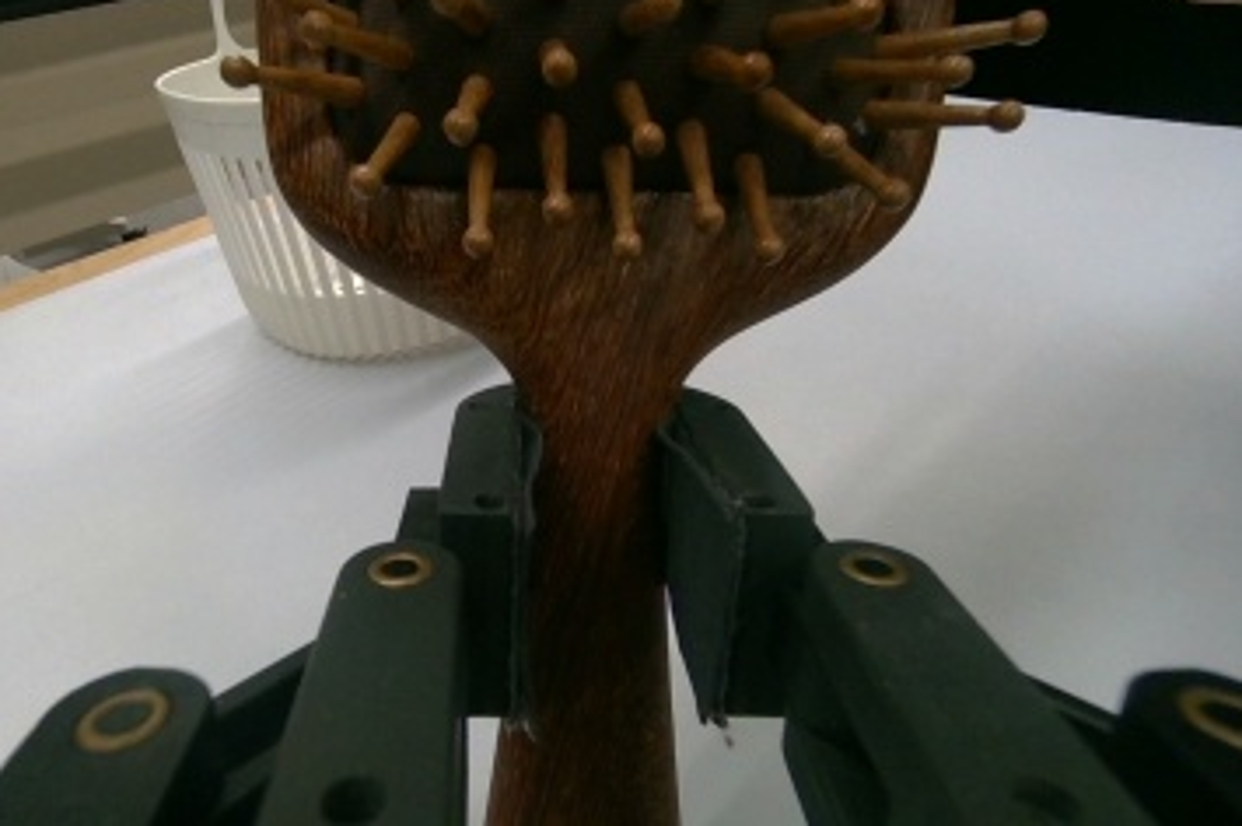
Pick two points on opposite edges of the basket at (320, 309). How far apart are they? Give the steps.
True size ≈ 13.2 cm
Edges: (179, 72), (379, 359)
Apparent size = √((379 − 179)² + (359 − 72)²) = 350 px
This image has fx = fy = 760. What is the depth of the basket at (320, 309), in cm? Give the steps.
Depth = focal length × true size ÷ apparent size = 760 × 13.2 ÷ 350 = 28.7 cm
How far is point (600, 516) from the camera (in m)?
0.085
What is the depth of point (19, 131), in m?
1.185
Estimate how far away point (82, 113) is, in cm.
123.3
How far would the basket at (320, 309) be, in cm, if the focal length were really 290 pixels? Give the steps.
Depth = focal length × true size ÷ apparent size = 290 × 13.2 ÷ 350 = 10.9 cm
